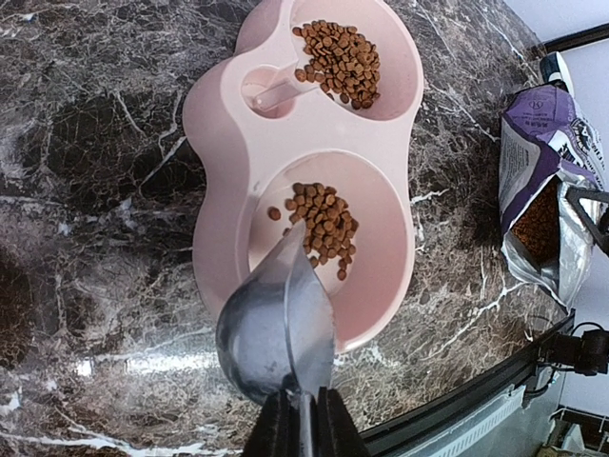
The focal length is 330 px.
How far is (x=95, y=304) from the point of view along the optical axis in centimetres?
17.5

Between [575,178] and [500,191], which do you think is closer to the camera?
[575,178]

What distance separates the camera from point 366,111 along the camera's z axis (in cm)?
25.9

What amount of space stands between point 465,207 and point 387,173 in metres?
0.19

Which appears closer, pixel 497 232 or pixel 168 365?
pixel 168 365

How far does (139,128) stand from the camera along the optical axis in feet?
0.62

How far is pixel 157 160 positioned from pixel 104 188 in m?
0.04

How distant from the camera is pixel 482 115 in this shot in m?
0.38

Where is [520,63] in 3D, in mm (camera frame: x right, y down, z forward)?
(443, -328, 480)

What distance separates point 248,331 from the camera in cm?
9.9

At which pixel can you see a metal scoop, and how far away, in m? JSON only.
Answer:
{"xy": [271, 328], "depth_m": 0.098}

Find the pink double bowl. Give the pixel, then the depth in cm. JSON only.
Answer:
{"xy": [214, 143], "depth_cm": 18.9}

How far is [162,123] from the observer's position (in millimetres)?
197

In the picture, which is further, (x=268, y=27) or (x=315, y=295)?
(x=268, y=27)

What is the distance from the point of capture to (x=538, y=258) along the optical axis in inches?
14.79

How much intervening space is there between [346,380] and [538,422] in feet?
2.19

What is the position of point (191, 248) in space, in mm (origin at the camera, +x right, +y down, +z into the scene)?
(-68, 13, 206)

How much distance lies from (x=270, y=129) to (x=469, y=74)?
0.35m

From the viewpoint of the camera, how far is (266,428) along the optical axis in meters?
0.07
